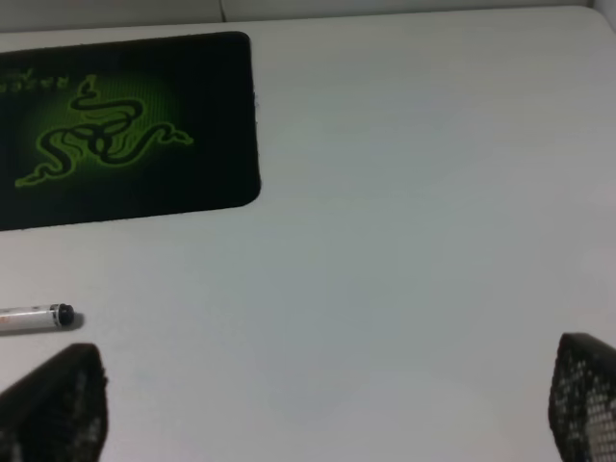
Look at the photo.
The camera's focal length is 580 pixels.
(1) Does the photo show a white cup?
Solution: no
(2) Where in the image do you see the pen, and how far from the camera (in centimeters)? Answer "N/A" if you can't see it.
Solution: <39, 318>, 42 cm
